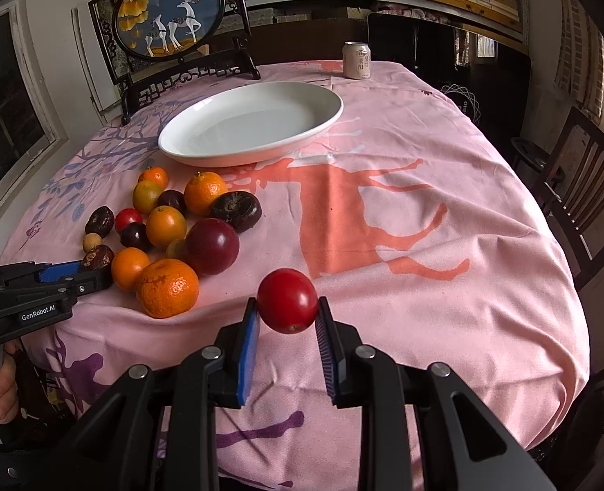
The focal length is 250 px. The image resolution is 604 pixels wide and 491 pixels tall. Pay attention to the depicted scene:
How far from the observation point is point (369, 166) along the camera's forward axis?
24.3 centimetres

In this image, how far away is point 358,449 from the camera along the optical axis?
0.318 feet

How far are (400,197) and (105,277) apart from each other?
0.874 feet

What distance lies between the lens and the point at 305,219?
206 millimetres

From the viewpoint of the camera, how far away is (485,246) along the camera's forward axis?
15.4cm

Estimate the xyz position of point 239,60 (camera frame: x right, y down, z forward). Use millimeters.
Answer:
(-166, -511, 543)

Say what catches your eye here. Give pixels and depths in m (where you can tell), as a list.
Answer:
- framed deer screen (170, 15)
- red cherry tomato (287, 300): 0.106 m
- drink can (357, 60): 0.438 m

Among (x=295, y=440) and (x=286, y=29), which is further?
(x=286, y=29)

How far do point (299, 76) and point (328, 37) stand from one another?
29.47 inches

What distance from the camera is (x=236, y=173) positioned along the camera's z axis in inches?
10.25

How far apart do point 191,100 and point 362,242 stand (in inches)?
20.22

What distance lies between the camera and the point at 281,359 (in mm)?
129

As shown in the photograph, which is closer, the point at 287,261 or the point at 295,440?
the point at 295,440

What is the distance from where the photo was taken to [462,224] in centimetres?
18.1

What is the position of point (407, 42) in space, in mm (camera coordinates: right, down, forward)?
(1413, -2595, 2245)

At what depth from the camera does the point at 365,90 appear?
39.5cm

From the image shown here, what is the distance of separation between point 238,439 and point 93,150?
0.655 meters

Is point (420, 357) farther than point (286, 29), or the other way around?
point (286, 29)
